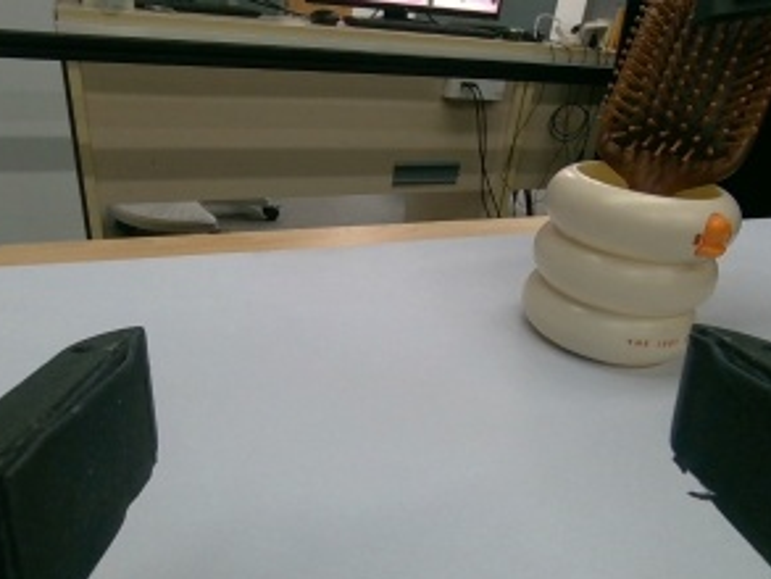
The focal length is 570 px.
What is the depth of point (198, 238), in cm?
50.8
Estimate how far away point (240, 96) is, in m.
1.370
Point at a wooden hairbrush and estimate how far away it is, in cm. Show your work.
Position in the image: (688, 98)
Opposite edges: (625, 56), (763, 113)
Apparent size = sqrt((763 - 625)**2 + (113 - 56)**2) = 149 px
Physical size ~ 8.1 cm
Distance from the camera = focal length * physical size / apparent size = 570 * 8.1 / 149 = 31.0 cm
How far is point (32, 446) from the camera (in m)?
0.062
